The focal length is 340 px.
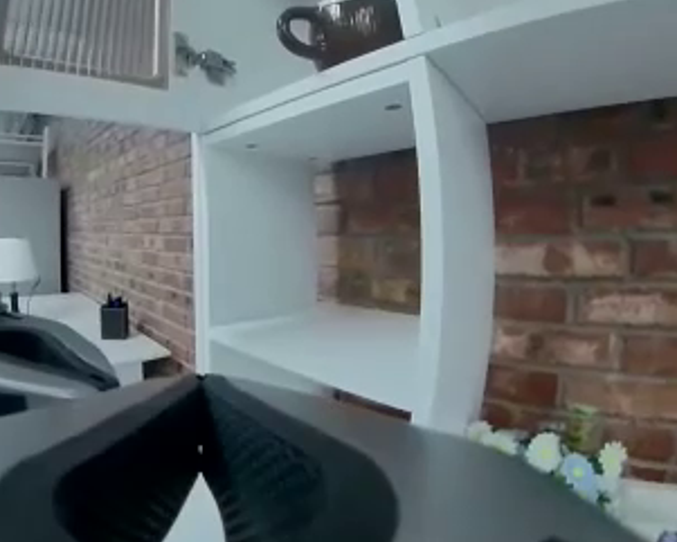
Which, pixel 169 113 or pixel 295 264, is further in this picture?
pixel 295 264

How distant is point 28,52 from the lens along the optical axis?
0.636ft

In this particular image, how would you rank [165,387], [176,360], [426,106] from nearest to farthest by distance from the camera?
[165,387] → [426,106] → [176,360]

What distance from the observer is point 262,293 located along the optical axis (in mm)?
480

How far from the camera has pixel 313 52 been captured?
0.877ft

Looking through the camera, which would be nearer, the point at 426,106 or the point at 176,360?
the point at 426,106

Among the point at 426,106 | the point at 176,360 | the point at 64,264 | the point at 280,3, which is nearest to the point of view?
the point at 426,106

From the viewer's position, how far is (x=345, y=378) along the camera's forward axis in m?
0.31

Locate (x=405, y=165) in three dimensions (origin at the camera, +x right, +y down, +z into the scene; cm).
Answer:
(11.4, -16.5, 55.9)

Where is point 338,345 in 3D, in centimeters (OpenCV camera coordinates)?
(0.2, 8.1, 39.0)

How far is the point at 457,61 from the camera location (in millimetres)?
244

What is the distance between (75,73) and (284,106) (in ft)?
0.76

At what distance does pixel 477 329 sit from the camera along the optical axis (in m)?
0.37

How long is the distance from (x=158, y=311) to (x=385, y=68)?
111.1cm

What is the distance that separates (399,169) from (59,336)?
52.9cm

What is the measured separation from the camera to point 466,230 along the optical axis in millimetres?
302

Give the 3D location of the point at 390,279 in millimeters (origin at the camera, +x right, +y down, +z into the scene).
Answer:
(87, 15, 607)

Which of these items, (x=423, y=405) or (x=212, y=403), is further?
(x=423, y=405)

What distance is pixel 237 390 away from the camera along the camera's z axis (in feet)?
0.32

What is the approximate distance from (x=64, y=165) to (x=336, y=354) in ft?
8.39

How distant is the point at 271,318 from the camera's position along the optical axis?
19.18 inches

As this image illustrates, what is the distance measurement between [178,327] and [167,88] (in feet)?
2.77

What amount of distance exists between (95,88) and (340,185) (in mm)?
449
